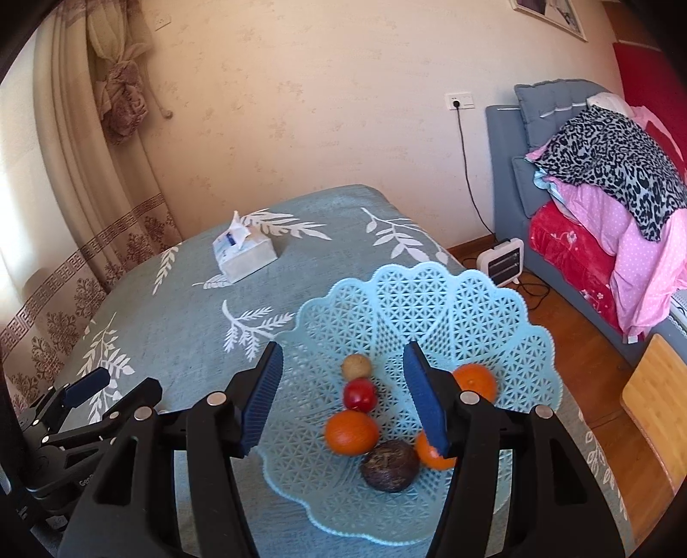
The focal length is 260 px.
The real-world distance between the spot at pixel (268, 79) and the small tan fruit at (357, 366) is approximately 46.6 in.
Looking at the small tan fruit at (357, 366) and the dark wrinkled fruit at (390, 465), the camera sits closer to the dark wrinkled fruit.
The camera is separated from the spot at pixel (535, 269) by 44.8 in.
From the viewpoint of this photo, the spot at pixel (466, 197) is 51.7 in away.
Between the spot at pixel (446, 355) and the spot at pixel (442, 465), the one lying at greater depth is the spot at pixel (446, 355).
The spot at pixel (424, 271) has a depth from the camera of 8.9 in.
